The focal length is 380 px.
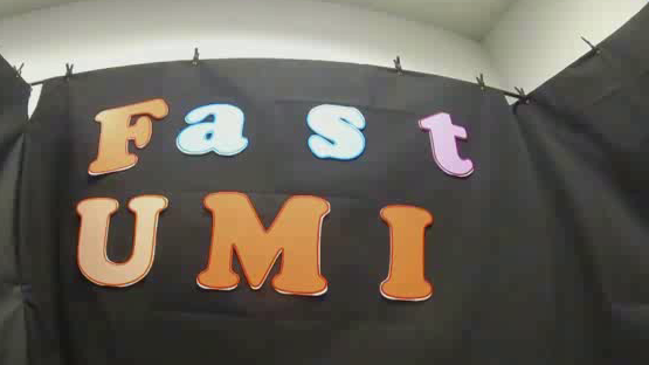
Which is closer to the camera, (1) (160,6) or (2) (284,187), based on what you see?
(2) (284,187)

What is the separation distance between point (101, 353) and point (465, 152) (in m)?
1.43

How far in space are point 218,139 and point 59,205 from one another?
0.60 meters

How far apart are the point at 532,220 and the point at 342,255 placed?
2.378ft

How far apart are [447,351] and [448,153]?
0.73m

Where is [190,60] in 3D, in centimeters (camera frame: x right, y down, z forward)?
(-48.0, -58.4, 139.7)

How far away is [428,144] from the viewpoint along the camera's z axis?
1.30m

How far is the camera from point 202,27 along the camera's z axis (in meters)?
1.63

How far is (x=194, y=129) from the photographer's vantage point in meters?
1.24

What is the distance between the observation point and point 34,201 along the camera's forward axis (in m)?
1.07

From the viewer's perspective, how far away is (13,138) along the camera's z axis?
3.655 feet

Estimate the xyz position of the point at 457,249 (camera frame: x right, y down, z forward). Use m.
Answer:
(0.424, 0.212, 1.145)

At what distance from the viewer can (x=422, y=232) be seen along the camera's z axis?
1153mm

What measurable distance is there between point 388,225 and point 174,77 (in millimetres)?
967

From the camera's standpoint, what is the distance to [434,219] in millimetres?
1178

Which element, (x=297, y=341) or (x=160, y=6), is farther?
(x=160, y=6)

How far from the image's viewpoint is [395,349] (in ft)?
3.26

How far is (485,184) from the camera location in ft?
4.15

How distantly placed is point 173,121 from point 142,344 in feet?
2.81

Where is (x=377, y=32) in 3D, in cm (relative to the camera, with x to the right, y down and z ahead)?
(29.5, -86.3, 175.5)
